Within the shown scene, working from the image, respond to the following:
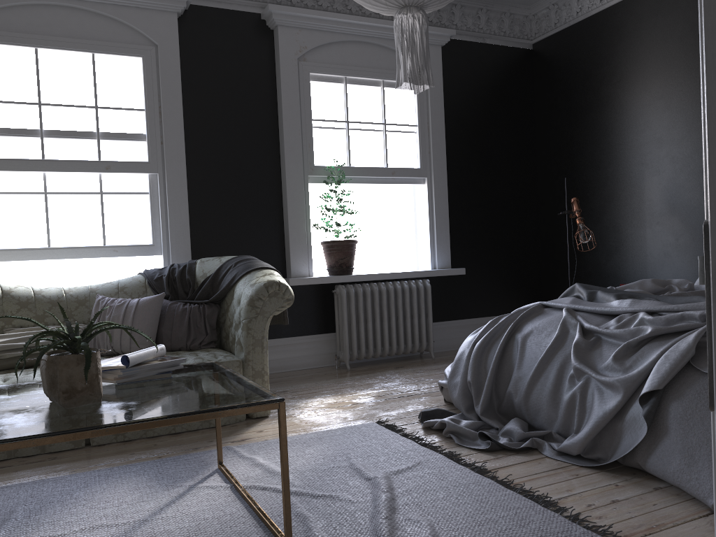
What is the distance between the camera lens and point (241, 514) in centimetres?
261

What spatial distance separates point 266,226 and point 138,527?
3.79 m

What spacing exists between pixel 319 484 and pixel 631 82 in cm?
526

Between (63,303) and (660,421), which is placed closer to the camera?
(660,421)

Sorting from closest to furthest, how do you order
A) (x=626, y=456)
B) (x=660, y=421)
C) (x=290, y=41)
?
(x=660, y=421)
(x=626, y=456)
(x=290, y=41)

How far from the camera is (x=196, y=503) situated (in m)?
2.75

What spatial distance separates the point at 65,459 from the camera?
139 inches

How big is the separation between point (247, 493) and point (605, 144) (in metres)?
5.40

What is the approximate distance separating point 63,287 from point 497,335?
326 cm

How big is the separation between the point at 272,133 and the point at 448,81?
218 cm

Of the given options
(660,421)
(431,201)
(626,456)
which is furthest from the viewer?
(431,201)

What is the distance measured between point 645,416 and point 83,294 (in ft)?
12.9

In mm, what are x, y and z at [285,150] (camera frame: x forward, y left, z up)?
(5925, 692, 1245)

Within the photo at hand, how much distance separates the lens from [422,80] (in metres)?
2.92

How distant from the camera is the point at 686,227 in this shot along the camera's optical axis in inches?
225

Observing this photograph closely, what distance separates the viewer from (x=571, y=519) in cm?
240

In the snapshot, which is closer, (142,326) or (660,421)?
(660,421)

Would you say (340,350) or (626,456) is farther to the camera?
(340,350)

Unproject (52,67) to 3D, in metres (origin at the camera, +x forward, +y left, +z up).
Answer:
(5.10, 2.52, 1.76)

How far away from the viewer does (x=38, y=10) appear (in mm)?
5052

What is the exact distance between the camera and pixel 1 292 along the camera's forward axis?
4475 millimetres

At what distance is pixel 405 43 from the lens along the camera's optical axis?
292cm

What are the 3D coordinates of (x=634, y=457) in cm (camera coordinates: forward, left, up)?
(283, -126, -81)
